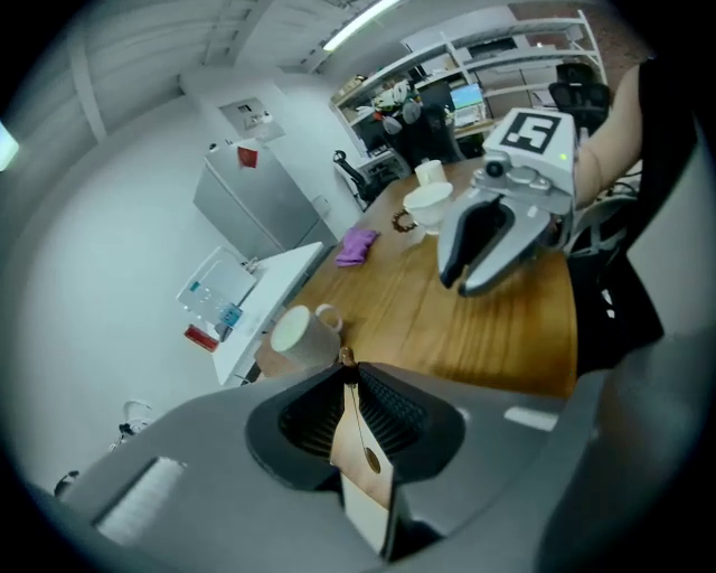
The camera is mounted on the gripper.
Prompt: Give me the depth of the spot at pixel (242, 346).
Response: 0.445 m

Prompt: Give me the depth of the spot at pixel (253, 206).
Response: 0.922 m

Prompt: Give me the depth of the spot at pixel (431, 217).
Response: 0.317 m

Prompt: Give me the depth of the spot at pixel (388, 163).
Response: 2.368 m

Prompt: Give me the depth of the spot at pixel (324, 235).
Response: 1.436 m

